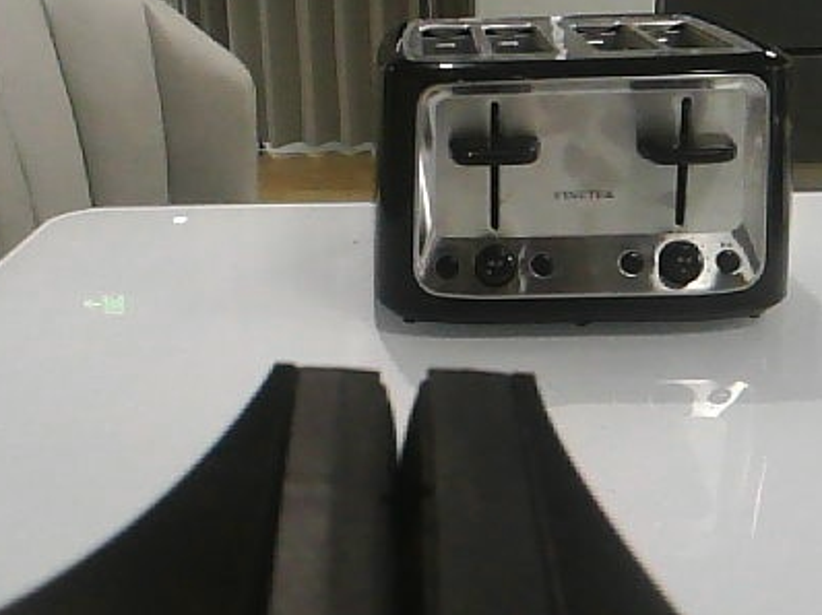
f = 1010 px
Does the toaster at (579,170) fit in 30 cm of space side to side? Yes
